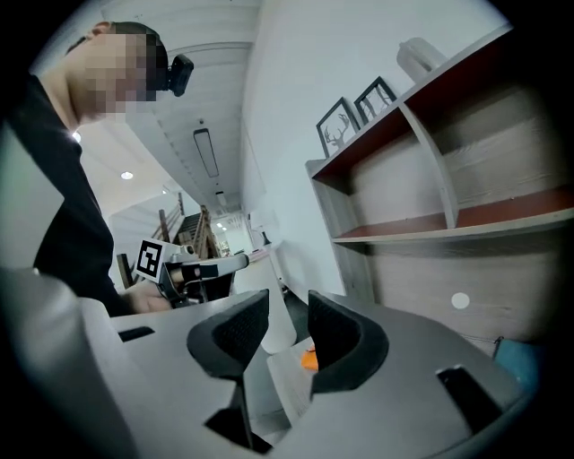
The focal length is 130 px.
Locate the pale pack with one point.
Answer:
(309,360)

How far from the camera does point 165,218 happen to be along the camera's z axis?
342.9 cm

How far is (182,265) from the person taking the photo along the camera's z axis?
0.175m

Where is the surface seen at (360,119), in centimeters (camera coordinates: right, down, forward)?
(20.8, -30.3, 29.6)

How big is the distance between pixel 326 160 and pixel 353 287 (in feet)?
1.342

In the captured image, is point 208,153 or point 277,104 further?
point 208,153

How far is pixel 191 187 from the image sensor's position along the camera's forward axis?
8.846 ft

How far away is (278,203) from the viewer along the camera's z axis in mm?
1157

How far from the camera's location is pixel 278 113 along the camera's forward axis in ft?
2.294

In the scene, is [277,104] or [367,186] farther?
[277,104]

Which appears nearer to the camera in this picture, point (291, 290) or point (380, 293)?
point (380, 293)

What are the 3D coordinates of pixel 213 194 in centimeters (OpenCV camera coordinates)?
(-214.7, -95.5, 362.7)

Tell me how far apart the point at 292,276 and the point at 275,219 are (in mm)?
629

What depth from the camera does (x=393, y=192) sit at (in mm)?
303

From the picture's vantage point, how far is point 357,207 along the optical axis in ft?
1.422

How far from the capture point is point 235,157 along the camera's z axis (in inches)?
95.55

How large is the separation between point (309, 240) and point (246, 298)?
0.764m

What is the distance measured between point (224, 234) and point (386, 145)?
183.34 inches
